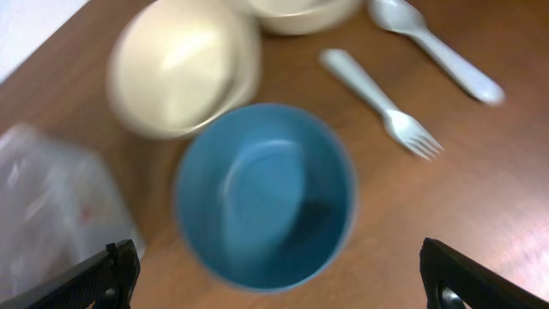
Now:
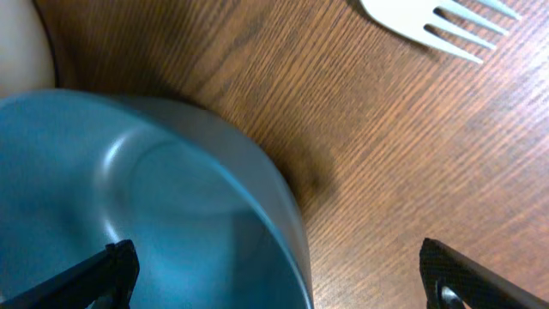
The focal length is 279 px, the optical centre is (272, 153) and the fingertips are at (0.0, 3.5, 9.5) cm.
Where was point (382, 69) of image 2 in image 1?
[391, 156]
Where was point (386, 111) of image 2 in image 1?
[391, 172]
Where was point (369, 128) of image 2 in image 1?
[383, 178]
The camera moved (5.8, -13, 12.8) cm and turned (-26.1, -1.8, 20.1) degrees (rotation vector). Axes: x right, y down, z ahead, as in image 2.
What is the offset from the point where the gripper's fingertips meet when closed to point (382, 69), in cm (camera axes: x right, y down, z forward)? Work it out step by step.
Match in image 1: (391, 156)
Lens distortion: small
With the camera's turn undone = (391, 156) rotated by (26.1, 1.8, -20.1) degrees = (388, -31)
Parallax in y = -31 − 69 = -100 px
Pixels from centre = -31 − 153 = -184 px
Depth = (focal length × move down − pixels from centre × move ahead) / parallax = (279 × (-13) − (-184) × 12.8) / (-100) = (-3627 − (-2355.2)) / (-100) = -1271.8 / (-100) = 12.7 cm
Right of the camera = (x − centre x) × depth / focal length = (382 − 272) × 12.7 / 279 = 5.0 cm
Down from the camera = (y − centre y) × depth / focal length = (69 − 153) × 12.7 / 279 = -3.8 cm
From the fingertips = (right, down, depth) − fingertips = (5.0, -3.8, 12.7) − (0.0, 3.5, 9.5) = (5.0, -7.3, 3.2) cm
Between the fingers? no
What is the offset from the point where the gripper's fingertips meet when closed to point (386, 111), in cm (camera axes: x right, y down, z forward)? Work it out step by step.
Match in image 1: (391, 172)
Lens distortion: small
With the camera's turn undone = (391, 172) rotated by (26.1, 1.8, -20.1) degrees = (391, -11)
Parallax in y = -11 − 111 = -122 px
Pixels from centre = -11 − 153 = -164 px
Depth = (focal length × move down − pixels from centre × move ahead) / parallax = (279 × (-13) − (-164) × 12.8) / (-122) = (-3627 − (-2099.2)) / (-122) = -1527.8 / (-122) = 12.5 cm
Right of the camera = (x − centre x) × depth / focal length = (386 − 272) × 12.5 / 279 = 5.1 cm
Down from the camera = (y − centre y) × depth / focal length = (111 − 153) × 12.5 / 279 = -1.9 cm
From the fingertips = (right, down, depth) − fingertips = (5.1, -1.9, 12.5) − (0.0, 3.5, 9.5) = (5.1, -5.4, 3.0) cm
Between the fingers? no
